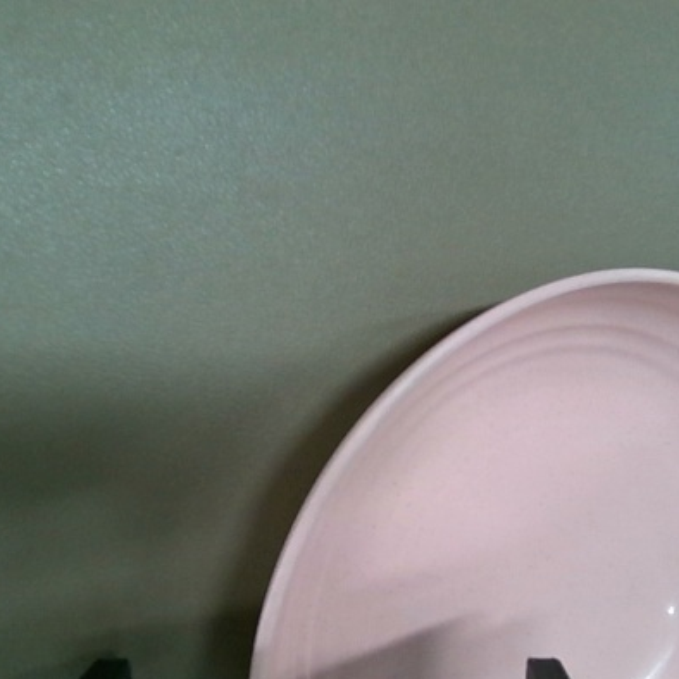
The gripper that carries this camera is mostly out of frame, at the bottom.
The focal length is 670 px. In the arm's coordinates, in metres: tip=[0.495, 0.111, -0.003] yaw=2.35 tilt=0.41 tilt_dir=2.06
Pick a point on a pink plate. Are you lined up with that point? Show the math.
Pink plate: pixel (602, 483)
Where the gripper would land: (327, 668)
Error right in the image ≈ 0.087 m
Error up in the image ≈ 0.035 m
Image right, in the arm's axes = (cos(yaw), sin(yaw)) = (cos(2.35), sin(2.35)) = (-0.703, 0.711)
Image up, in the arm's axes = (-sin(yaw), cos(yaw)) = (-0.711, -0.703)
Move = error right × image right + error up × image up = 0.087 × (-0.703, 0.711) + 0.035 × (-0.711, -0.703) = (-0.086, 0.037) m
Target = tip + move = (0.495, 0.111) + (-0.086, 0.037) = (0.409, 0.148) m
Length of the move = √((-0.086)² + 0.037²) = 0.094 m
Lined up (within 0.02 m)? 0.094 ≥ 0.02, so no
